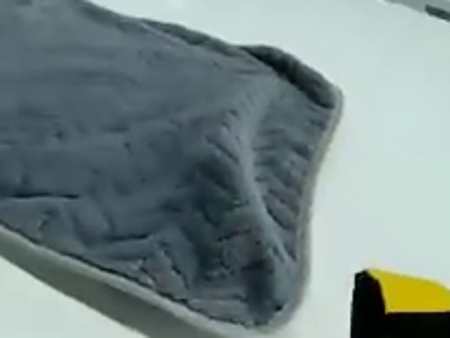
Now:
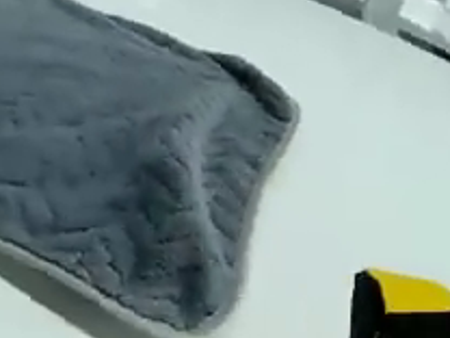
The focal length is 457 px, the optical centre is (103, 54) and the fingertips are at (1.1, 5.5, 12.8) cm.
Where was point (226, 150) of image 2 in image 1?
[274, 143]
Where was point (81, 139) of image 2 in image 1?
[127, 145]
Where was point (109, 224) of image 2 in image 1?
[165, 227]
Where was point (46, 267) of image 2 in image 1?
[106, 277]
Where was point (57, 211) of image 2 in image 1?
[112, 220]
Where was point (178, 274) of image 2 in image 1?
[242, 272]
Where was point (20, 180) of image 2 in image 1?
[73, 193]
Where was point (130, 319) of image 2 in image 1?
[197, 322]
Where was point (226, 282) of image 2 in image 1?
[290, 276]
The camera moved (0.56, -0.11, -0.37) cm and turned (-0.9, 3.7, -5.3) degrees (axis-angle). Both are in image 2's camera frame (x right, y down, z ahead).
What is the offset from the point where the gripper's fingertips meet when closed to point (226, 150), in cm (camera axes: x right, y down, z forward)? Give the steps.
In image 1: (274, 143)
Lens distortion: too large to triangulate
Estimated depth ≈ 27.4 cm
Right of the camera ≈ 7.7 cm
Down from the camera ≈ 6.0 cm
From the fingertips = (right, down, depth) - fingertips = (7.7, 6.0, 27.4) - (1.1, 5.5, 12.8) = (6.6, 0.5, 14.6) cm
Would the fingertips close on that exact spot? no
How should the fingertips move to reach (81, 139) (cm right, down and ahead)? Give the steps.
In image 1: (127, 145)
Lens distortion: small
Corrected for the turn = (127, 145) rotated by (0.9, -3.7, 5.3) degrees = (89, 138)
Disparity in x = 89 - 81 = 8 px, too small to triangulate
Estimated depth ≈ 25.0 cm
Right of the camera = (x - centre x) × depth / focal length = (81 - 103) × 25.0 / 457 = -1.2 cm
Down from the camera = (y - centre y) × depth / focal length = (139 - 54) × 25.0 / 457 = 4.6 cm
From the fingertips = (right, down, depth) - fingertips = (-1.2, 4.6, 25.0) - (1.1, 5.5, 12.8) = (-2.3, -0.9, 12.2) cm
Would the fingertips close on that exact spot? no
